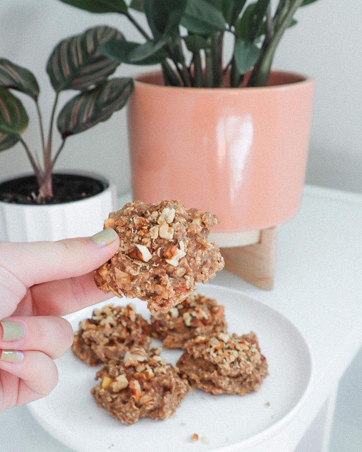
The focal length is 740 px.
(1) Give me the longest visible dimension of the green plant leaf located at column 94, row 105.
(1) 4.6 cm
(2) 6.5 cm
(3) 9.3 cm
Solution: 3
(2) I need the width of the peach ceramic planter.
(1) 9.7 cm
(2) 18.4 cm
Solution: 2
(3) Measure the wooden plant stand located at column 251, row 256 to the plant stem located at column 47, row 157, straight line.
(1) 24.9 cm
(2) 11.7 cm
Solution: 1
(4) How much length does the plant stem located at column 47, row 157 have?
(1) 39.9 cm
(2) 75.7 cm
(3) 21.1 cm
(4) 11.1 cm
Solution: 4
